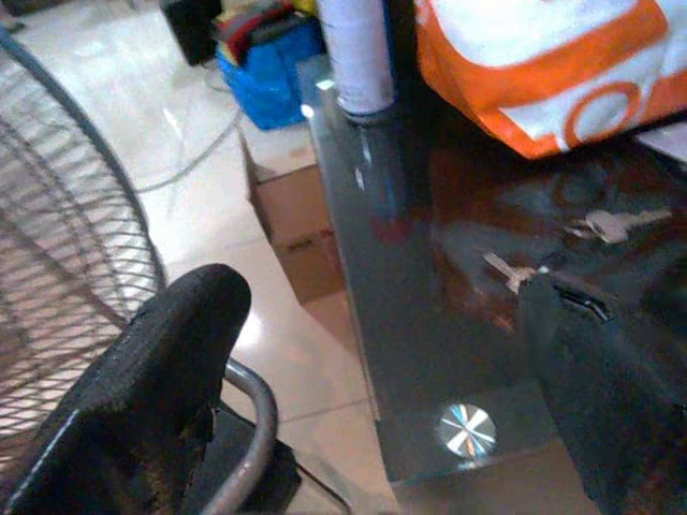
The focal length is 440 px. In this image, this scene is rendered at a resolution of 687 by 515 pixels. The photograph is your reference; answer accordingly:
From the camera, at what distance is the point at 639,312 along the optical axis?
0.072 m

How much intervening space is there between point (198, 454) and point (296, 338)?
0.901m

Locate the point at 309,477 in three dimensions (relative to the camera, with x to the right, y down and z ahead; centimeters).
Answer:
(-5.8, 33.8, 68.1)

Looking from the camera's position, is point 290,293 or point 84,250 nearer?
point 84,250

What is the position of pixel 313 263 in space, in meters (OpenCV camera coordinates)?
(-0.070, 0.003, 0.945)

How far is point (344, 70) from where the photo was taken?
1.409 feet

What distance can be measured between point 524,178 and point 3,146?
0.358m

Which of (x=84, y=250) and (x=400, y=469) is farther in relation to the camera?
(x=84, y=250)

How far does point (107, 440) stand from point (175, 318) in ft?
0.069

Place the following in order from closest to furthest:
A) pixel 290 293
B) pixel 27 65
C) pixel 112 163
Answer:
pixel 27 65, pixel 112 163, pixel 290 293

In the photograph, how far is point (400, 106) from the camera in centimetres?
46.0

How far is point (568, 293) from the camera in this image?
8.3 centimetres

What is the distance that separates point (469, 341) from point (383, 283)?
2.98 inches

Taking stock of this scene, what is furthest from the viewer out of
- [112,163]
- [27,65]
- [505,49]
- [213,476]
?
[213,476]

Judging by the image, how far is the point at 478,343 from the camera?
0.909 ft

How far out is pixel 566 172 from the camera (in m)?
0.350

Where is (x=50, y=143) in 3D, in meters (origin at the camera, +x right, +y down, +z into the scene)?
(-0.173, -0.070, 0.252)

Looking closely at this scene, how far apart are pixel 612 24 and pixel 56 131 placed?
1.174ft

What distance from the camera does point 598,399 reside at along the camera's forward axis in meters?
0.071

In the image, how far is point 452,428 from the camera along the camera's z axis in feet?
0.803

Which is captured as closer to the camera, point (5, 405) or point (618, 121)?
point (5, 405)

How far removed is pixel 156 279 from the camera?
0.992 feet

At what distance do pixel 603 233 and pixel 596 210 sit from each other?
0.088 feet
